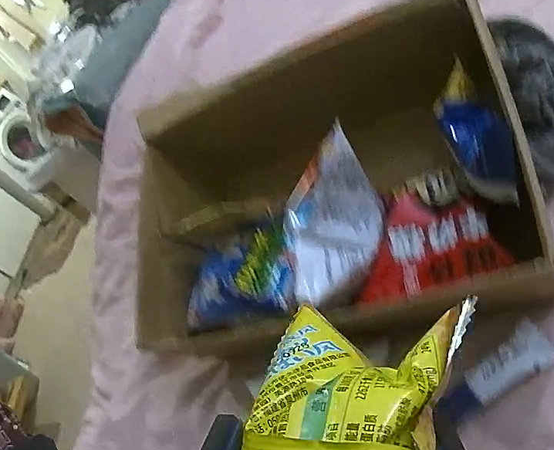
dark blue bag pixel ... (471, 136)
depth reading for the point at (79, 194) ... 1084 mm
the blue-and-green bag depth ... 342 mm
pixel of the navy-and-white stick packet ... (502, 371)
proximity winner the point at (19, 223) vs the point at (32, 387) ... the point at (32, 387)
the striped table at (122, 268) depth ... striped table not visible
